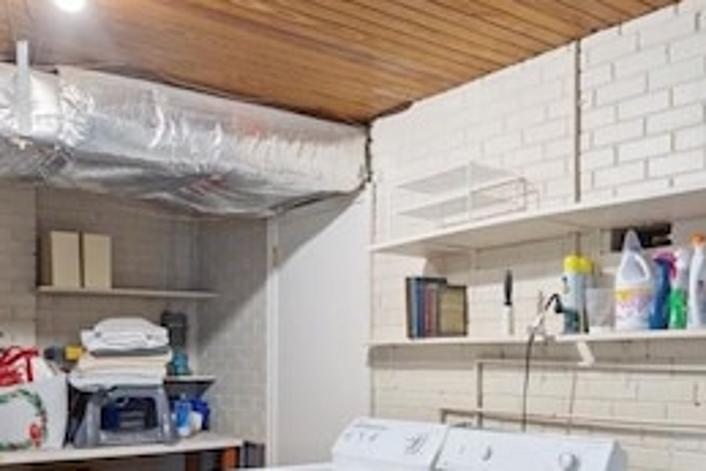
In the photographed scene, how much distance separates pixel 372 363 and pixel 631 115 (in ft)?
5.71

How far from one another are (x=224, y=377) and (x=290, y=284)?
3.17 ft

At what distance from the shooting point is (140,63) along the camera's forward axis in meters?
3.61

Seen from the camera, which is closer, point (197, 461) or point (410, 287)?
point (410, 287)

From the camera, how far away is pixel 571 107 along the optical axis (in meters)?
3.02

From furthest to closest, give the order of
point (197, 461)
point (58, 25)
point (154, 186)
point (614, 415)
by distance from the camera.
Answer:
point (197, 461), point (154, 186), point (58, 25), point (614, 415)

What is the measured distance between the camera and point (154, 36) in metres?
3.30

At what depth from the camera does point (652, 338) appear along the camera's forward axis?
8.09ft

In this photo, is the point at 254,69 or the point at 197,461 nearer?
the point at 254,69

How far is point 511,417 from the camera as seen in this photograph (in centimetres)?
307

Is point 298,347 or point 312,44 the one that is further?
point 298,347

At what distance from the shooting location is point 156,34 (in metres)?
3.27

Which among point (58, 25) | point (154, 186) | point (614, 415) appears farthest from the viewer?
point (154, 186)

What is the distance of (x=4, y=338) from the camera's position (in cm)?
481

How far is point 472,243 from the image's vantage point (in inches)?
129

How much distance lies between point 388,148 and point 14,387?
211 cm

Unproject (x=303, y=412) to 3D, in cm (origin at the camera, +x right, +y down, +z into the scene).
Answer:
(-24, 95, 437)

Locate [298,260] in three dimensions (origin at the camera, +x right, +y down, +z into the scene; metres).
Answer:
(-0.26, 0.15, 4.56)

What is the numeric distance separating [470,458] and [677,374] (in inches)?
31.3

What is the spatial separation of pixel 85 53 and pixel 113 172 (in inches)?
19.8

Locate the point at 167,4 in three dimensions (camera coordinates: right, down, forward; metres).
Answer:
(-0.57, -0.73, 2.99)

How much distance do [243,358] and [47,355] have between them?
3.47ft

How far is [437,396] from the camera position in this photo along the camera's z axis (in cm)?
346
